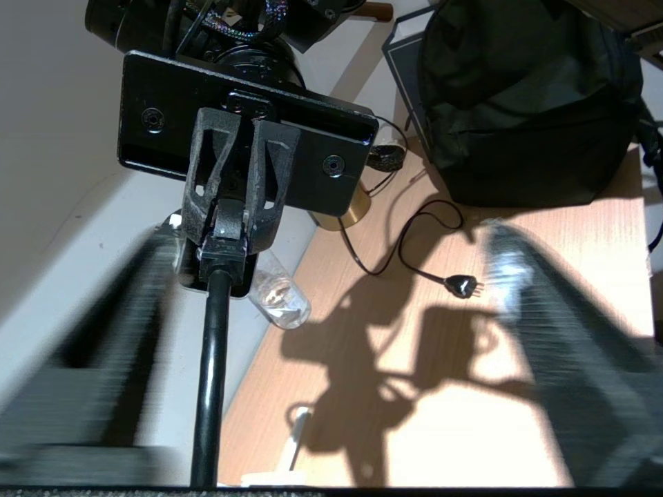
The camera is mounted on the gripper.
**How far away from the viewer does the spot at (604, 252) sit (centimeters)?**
Estimated at 60.2 cm.

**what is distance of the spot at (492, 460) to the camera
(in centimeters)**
I'd estimate 49.0 cm.

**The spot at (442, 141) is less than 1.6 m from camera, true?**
yes

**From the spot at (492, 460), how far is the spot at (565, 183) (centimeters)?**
Just about 40.5 cm.

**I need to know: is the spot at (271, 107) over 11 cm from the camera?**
yes

